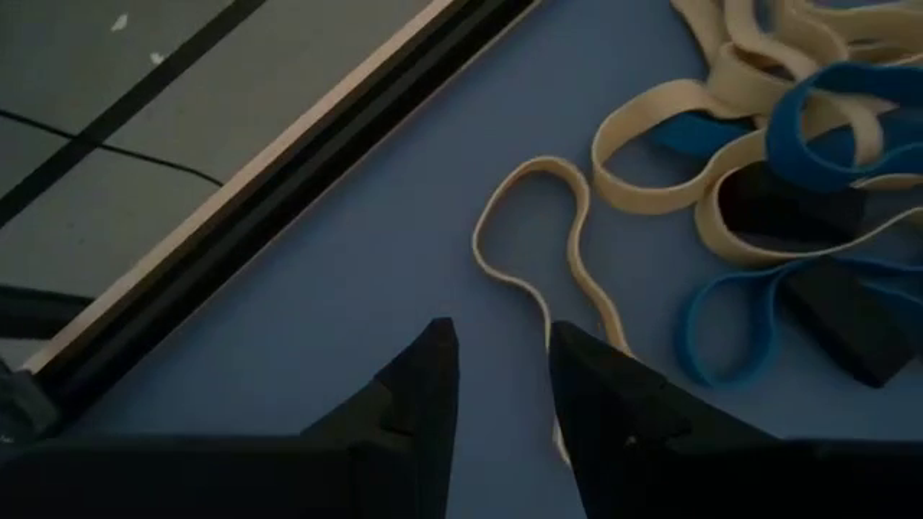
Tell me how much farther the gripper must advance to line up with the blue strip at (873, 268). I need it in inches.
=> Estimated 3in.
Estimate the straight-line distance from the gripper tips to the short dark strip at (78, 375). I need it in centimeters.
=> About 22cm.
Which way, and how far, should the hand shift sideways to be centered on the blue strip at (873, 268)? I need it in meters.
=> 0.16m right.
